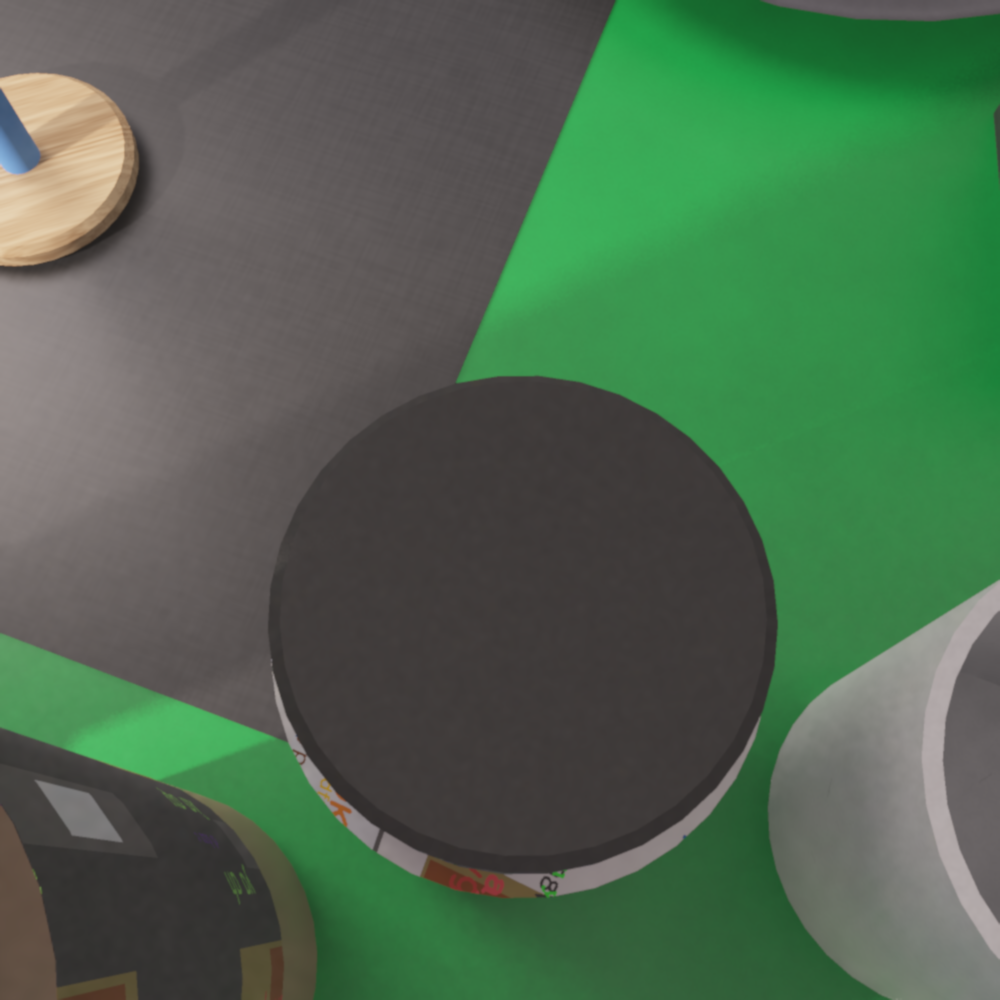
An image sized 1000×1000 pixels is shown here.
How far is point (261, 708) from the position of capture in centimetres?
25.7

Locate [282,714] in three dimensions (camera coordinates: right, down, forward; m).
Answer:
(-0.032, 0.032, 0.164)

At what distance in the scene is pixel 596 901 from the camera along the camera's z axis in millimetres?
243

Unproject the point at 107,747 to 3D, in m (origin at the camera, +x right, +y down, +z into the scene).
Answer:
(-0.091, 0.057, 0.254)

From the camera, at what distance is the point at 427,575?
0.495 ft

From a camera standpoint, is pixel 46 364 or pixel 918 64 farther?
pixel 918 64

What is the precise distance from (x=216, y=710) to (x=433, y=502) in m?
0.127

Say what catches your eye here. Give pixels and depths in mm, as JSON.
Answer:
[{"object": "jar", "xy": [521, 635], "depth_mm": 148}]

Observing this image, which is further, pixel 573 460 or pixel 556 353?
pixel 556 353

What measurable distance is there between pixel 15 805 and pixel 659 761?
0.251ft

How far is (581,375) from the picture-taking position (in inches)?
11.28

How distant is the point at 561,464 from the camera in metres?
0.156

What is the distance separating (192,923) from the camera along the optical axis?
148 mm

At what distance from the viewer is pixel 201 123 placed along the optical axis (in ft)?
1.024

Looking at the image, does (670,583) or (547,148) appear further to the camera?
(547,148)

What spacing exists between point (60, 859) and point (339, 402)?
18.3 cm

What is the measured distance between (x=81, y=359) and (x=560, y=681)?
19.3 cm

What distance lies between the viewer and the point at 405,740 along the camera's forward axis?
0.143 meters
